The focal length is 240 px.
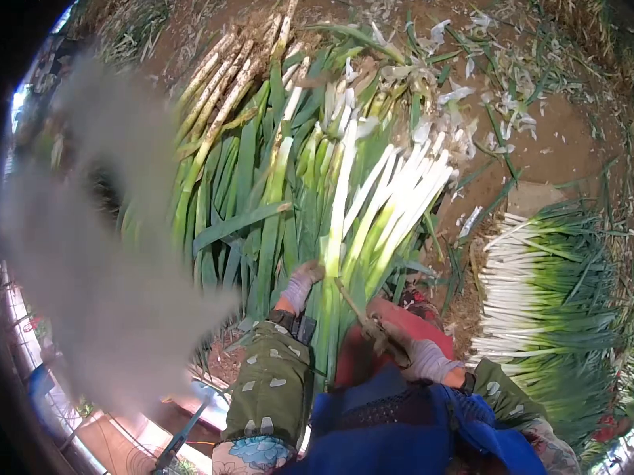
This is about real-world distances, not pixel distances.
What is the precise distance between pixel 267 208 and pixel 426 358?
16.61 inches

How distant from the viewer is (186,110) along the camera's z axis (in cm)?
46.9

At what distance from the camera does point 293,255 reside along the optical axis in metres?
0.580

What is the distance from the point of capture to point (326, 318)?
1.581 feet

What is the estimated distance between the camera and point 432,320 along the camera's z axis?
26.82 inches

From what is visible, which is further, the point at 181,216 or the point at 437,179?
the point at 437,179

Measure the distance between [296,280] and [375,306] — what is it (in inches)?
10.53

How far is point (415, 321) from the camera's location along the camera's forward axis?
0.615 meters

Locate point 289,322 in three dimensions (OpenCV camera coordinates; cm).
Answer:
(-5.5, 15.7, 43.2)

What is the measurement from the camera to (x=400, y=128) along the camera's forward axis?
0.606 metres

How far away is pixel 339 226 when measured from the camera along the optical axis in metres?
0.522

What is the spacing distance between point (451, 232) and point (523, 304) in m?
0.525

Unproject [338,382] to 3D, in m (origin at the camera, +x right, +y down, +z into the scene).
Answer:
(0.031, 0.281, 0.412)

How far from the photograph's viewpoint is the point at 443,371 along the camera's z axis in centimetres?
31.8

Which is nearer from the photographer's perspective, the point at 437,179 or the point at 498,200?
the point at 437,179

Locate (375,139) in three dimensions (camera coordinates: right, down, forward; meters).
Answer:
(0.151, -0.264, 0.604)

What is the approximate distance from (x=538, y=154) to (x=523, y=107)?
0.286 metres

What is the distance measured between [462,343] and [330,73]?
119.4 centimetres

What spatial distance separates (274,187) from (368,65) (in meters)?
0.414

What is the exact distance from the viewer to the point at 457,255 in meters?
1.065

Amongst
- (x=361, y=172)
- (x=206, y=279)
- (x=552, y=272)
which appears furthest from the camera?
(x=552, y=272)

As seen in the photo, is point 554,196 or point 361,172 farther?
point 554,196

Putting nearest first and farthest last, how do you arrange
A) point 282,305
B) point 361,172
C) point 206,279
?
point 282,305 → point 206,279 → point 361,172
